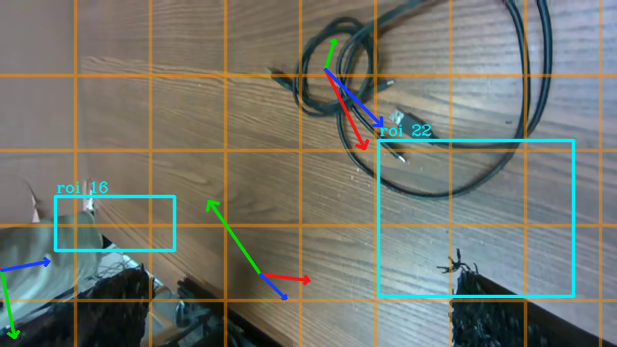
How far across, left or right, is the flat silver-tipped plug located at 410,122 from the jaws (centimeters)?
Right by 9.1 centimeters.
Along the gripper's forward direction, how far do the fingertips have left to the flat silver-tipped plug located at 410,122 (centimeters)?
Around 19.7 centimeters.
